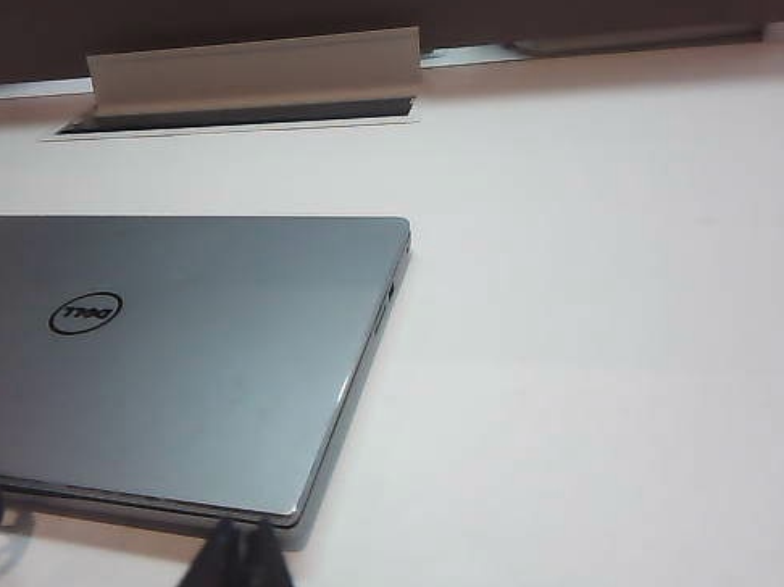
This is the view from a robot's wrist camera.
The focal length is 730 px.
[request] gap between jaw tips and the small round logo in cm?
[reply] 33.3 centimeters
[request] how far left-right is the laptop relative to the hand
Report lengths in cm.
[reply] Left 6.9 centimeters
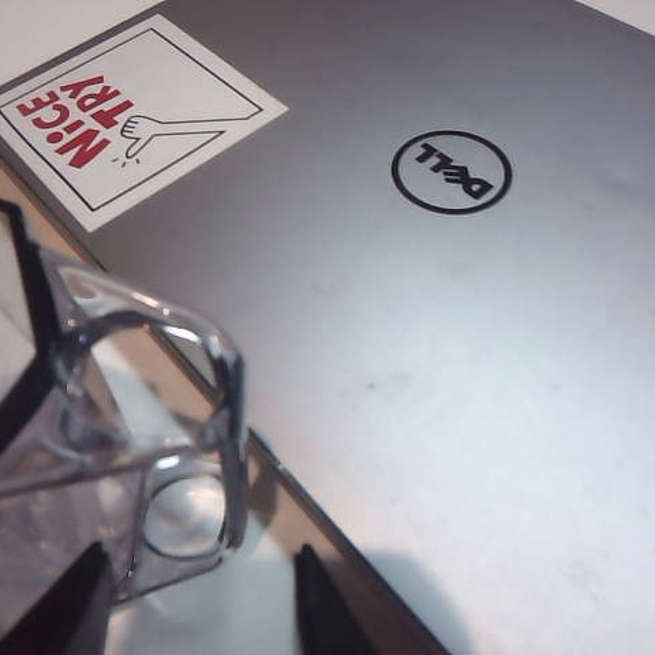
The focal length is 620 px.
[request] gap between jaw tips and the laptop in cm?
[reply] 14.2 centimeters
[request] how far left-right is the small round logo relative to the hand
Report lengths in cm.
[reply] Right 7.0 centimeters
